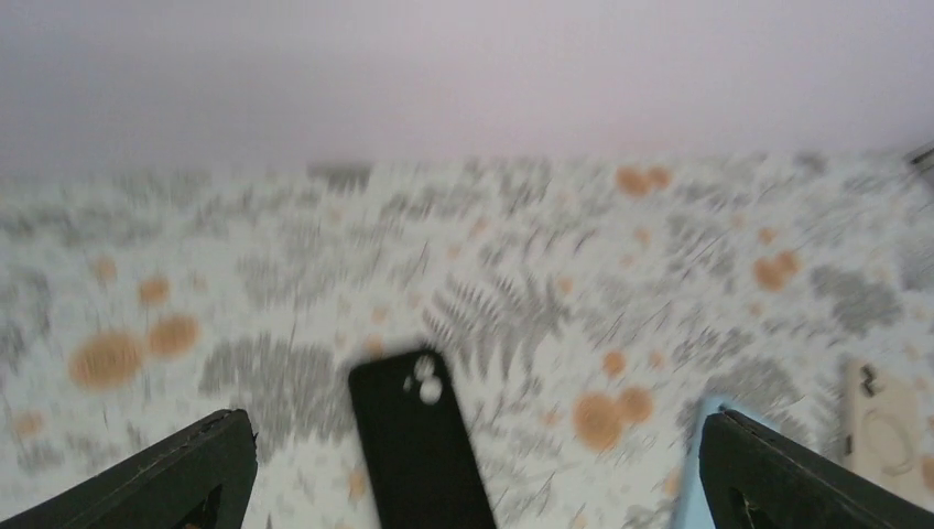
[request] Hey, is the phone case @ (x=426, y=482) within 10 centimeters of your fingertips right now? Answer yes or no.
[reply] No.
